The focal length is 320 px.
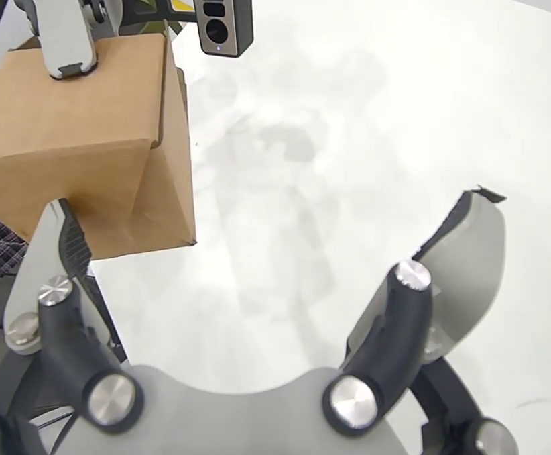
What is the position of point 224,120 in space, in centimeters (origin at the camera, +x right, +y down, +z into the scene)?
(-7.5, -15.2, 43.2)

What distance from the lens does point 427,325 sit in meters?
0.079

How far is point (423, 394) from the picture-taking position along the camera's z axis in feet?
0.296

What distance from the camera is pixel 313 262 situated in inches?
13.56

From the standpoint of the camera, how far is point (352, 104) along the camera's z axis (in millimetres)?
359

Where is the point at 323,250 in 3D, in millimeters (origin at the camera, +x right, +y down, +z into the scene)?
(47, 22, 343)

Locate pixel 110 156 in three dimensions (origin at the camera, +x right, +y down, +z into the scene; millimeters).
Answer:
(-62, -26, 111)

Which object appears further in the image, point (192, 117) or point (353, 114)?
point (192, 117)

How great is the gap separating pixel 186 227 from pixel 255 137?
0.899 feet

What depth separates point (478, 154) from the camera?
29.9 centimetres

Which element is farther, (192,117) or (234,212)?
(192,117)

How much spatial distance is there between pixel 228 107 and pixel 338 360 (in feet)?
1.113

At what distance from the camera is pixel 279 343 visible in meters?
0.342

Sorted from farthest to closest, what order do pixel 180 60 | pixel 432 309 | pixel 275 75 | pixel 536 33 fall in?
1. pixel 180 60
2. pixel 275 75
3. pixel 536 33
4. pixel 432 309

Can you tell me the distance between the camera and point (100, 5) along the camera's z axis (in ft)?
0.477

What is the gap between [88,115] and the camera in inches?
4.40

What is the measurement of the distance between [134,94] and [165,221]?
0.060 m

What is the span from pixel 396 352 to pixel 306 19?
461mm

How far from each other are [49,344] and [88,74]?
0.368ft

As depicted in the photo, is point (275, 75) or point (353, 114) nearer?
point (353, 114)

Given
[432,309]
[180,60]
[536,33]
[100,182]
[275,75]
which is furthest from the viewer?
[180,60]

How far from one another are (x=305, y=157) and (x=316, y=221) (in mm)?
79

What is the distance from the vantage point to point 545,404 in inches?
9.83
